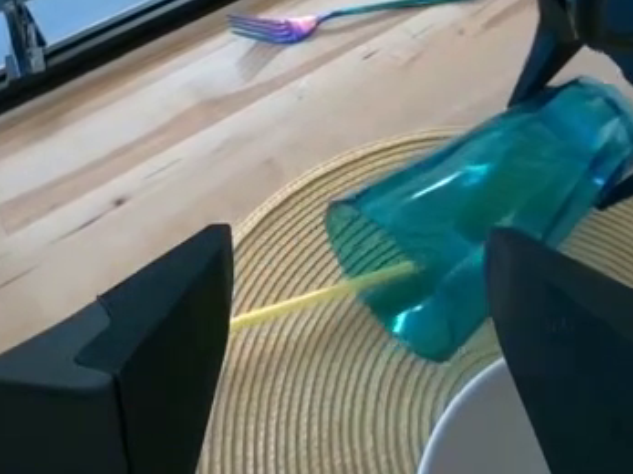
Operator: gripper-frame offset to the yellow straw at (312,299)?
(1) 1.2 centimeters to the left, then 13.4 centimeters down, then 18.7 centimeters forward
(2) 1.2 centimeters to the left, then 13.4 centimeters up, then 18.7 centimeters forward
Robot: 1
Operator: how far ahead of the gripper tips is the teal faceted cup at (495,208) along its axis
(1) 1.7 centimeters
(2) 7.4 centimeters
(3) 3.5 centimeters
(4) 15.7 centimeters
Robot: 4
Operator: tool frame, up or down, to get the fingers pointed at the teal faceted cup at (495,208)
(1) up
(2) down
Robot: 2
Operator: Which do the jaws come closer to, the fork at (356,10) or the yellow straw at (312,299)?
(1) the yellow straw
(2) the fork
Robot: 1
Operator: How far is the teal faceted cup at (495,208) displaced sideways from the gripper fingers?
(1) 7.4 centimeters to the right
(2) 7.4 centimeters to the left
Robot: 1
